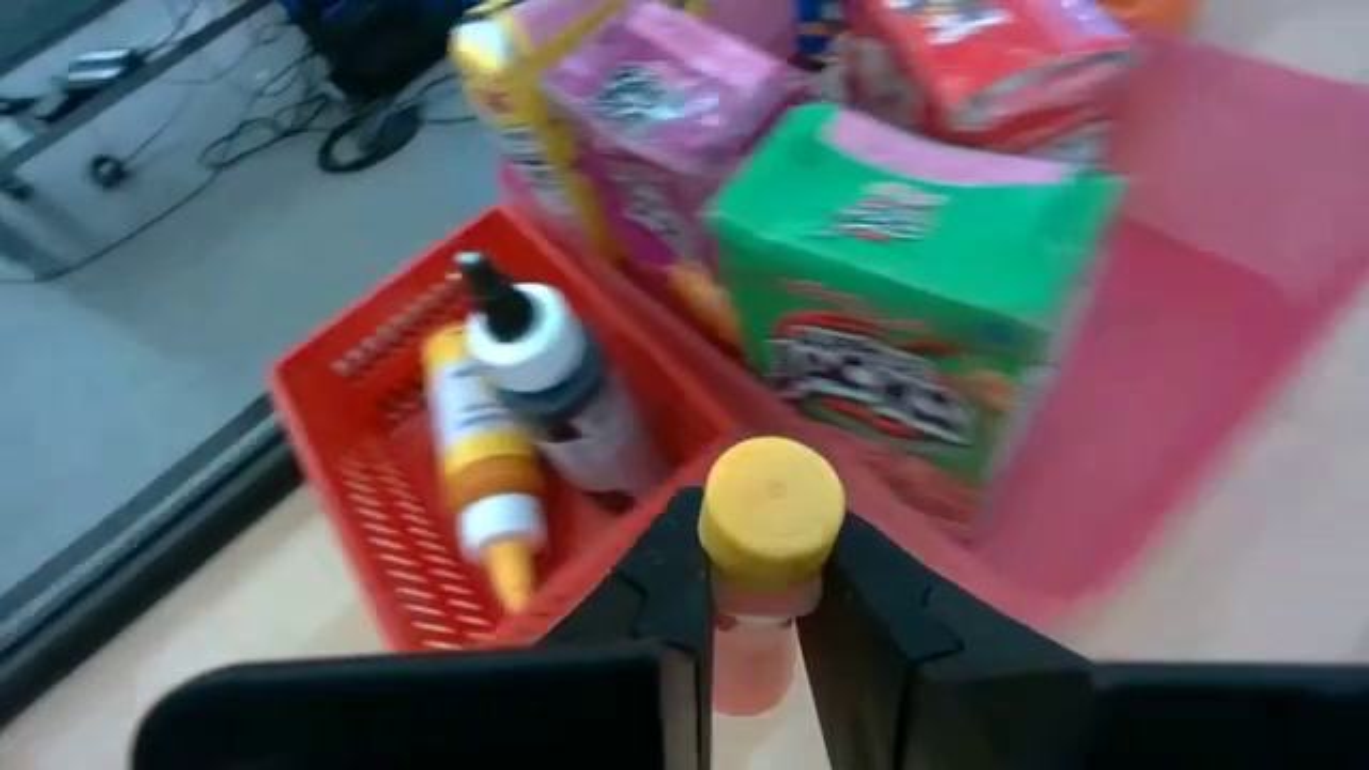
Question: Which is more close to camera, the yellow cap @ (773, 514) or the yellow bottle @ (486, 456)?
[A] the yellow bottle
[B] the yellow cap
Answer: B

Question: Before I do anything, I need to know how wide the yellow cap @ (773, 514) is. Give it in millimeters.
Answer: 15 millimetres.

